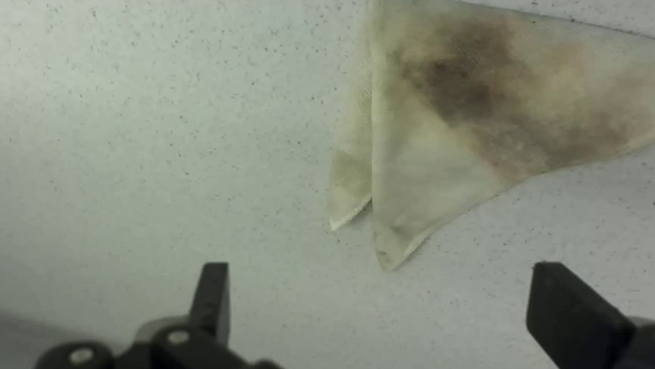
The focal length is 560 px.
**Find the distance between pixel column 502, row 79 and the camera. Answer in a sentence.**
The distance between the lens and pixel column 502, row 79 is 34.7 centimetres.

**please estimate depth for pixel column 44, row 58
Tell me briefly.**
The depth at pixel column 44, row 58 is 42.9 centimetres.

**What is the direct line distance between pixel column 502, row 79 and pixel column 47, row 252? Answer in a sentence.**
The 3D distance between pixel column 502, row 79 and pixel column 47, row 252 comes to 49.0 centimetres.

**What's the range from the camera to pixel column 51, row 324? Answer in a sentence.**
Along the camera's viewing axis, pixel column 51, row 324 is 66.5 centimetres out.

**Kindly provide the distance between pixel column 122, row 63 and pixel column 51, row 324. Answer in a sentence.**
Going straight from pixel column 122, row 63 to pixel column 51, row 324 covers 41.6 centimetres.

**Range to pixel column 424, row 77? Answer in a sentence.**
Pixel column 424, row 77 appears at a camera distance of 35.6 centimetres.

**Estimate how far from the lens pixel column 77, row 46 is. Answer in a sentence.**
The estimated depth of pixel column 77, row 46 from the camera is 41.4 centimetres.

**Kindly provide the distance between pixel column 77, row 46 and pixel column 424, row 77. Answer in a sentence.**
The Euclidean distance from pixel column 77, row 46 to pixel column 424, row 77 measures 26.0 centimetres.

